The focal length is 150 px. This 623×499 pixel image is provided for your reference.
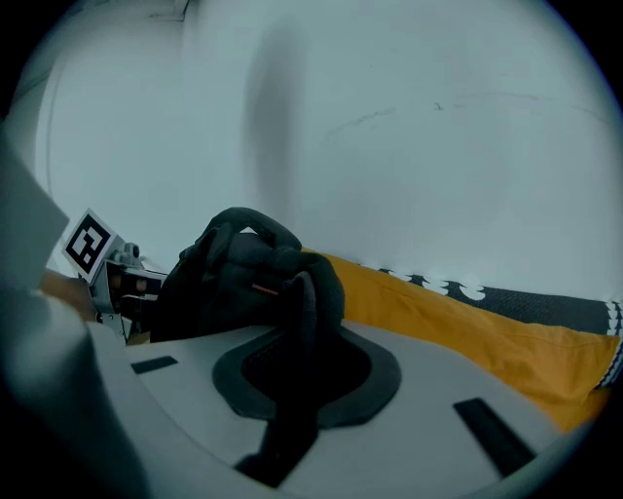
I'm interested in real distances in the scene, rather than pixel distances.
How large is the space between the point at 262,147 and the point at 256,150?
29mm

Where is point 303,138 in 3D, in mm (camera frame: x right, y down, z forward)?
(-20, -223, 264)

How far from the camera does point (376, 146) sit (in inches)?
8.08

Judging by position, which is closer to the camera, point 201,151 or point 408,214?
point 408,214

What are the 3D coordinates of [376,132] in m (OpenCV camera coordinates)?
(0.103, -0.188, 0.193)

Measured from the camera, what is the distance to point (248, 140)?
1.178ft

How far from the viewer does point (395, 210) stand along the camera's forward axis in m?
0.23

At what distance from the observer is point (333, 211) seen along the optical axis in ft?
1.00

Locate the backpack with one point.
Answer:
(233,284)

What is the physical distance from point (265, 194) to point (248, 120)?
226 mm

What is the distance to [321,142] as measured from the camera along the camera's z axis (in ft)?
0.81

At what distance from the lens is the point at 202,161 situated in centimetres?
57.6

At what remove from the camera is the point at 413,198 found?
0.694ft

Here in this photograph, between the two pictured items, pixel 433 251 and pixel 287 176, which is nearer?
pixel 433 251

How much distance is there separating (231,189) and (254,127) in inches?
10.67

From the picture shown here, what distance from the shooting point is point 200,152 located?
56.0 centimetres

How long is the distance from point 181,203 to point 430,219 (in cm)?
98.7

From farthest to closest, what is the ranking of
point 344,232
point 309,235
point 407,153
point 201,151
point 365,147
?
point 201,151, point 309,235, point 344,232, point 365,147, point 407,153
